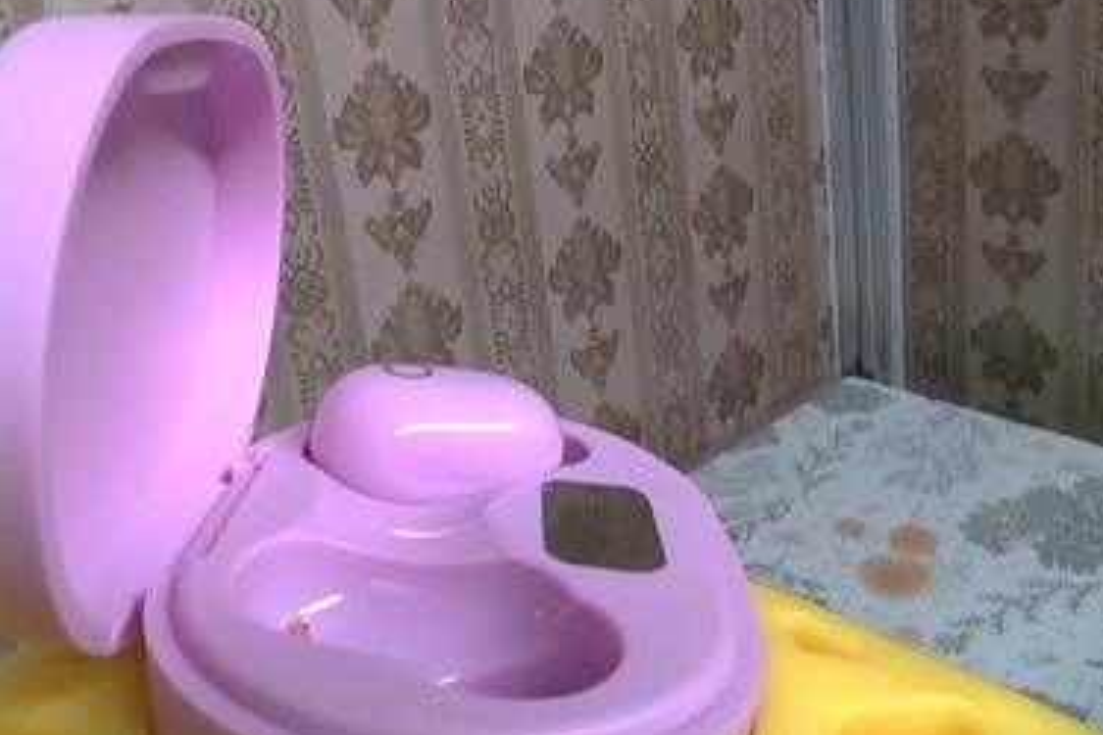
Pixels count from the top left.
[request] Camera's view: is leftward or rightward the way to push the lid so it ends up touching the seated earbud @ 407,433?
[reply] rightward
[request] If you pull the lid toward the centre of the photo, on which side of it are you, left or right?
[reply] right
